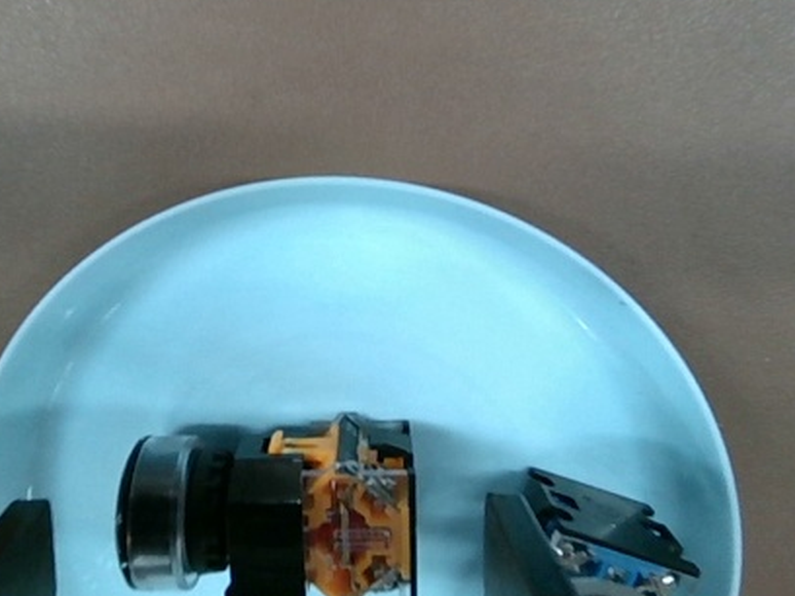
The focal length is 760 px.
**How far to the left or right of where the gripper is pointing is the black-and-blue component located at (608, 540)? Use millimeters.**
Right 74 mm

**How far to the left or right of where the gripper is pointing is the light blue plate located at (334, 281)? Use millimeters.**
Right 14 mm

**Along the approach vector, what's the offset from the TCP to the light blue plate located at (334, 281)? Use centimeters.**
2.2 cm

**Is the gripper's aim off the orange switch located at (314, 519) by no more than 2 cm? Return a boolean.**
True

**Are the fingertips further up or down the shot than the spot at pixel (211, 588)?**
Up

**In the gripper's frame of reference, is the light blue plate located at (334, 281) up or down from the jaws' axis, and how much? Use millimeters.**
Up 48 mm

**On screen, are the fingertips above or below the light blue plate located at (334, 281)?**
Below

